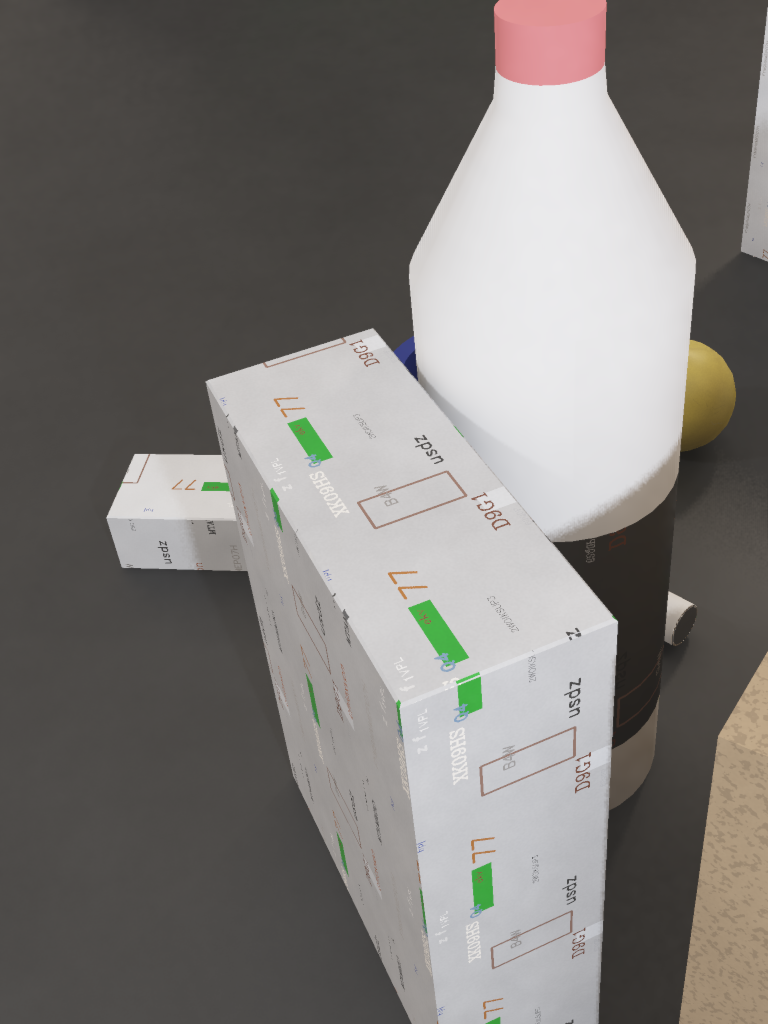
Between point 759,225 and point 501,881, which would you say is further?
point 759,225

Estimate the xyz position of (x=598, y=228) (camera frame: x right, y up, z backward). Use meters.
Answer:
(0.060, 0.079, -0.349)

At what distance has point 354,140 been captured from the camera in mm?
1007

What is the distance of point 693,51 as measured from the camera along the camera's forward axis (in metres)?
1.080

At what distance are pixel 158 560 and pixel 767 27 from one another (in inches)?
18.30

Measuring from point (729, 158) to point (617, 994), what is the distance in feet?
2.188

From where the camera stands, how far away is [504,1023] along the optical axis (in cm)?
41.1

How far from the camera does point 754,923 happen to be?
11.63 inches

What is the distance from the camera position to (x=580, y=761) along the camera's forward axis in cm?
33.7

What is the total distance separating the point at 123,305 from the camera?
84.5 cm

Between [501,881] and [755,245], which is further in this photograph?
[755,245]

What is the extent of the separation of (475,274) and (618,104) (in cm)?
72.3

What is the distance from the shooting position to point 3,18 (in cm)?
130.3

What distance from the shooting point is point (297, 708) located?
45.4cm

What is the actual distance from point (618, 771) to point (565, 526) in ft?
0.460

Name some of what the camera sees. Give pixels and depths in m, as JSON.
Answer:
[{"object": "bottle", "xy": [568, 333], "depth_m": 0.355}]

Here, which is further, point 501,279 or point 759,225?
point 759,225

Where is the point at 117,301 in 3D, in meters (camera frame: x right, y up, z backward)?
(-0.181, 0.143, -0.849)
